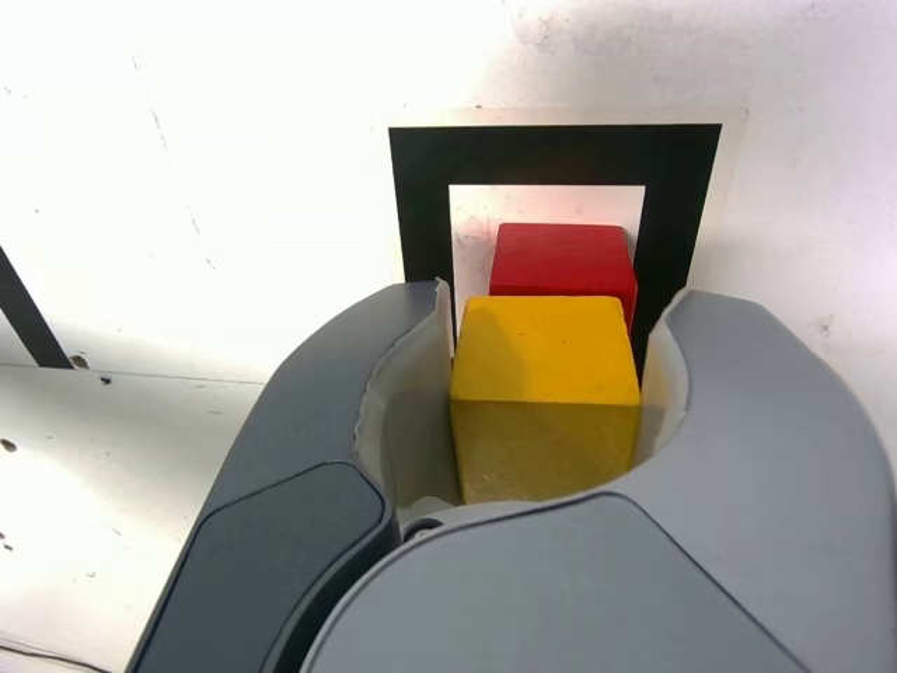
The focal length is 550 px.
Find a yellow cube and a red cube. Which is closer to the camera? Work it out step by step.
Yellow cube: at (543, 377), depth ≈ 11.6 cm
Red cube: at (562, 260), depth ≈ 16.0 cm
Depths: 11.6 < 16.0
Closer to the camera: yellow cube
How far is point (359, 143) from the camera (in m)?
0.174
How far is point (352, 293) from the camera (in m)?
0.209
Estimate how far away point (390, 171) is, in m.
0.178
